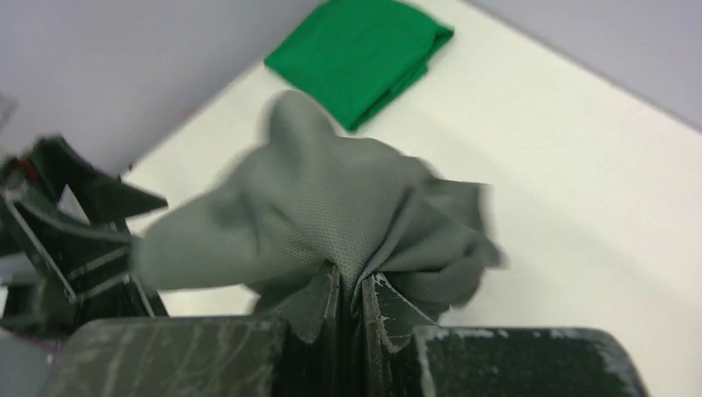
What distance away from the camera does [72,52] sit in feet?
1.803

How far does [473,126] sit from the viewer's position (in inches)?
20.59

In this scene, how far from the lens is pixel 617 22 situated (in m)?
0.433

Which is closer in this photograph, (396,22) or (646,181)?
(646,181)

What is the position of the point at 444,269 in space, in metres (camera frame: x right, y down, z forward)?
(0.035, 0.026, 0.145)

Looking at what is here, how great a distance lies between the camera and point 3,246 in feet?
0.911

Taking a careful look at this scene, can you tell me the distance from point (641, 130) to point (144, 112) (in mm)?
809

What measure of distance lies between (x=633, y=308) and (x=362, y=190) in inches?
16.41

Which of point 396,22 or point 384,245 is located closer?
point 384,245

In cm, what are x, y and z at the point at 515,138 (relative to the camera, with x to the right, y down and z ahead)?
(21.9, -9.1, 49.8)

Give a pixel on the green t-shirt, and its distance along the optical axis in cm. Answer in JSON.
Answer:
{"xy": [360, 54], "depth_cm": 59.1}

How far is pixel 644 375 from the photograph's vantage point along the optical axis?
3.0cm

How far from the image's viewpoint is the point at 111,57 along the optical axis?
0.585 m

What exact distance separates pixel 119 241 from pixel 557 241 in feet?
1.525

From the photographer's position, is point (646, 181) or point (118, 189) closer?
point (118, 189)

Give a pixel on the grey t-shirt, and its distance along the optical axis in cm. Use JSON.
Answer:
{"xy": [331, 215], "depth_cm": 12.1}

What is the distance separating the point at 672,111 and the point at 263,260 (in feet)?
1.836

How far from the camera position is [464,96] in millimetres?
545

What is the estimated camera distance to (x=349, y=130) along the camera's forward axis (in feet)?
1.846
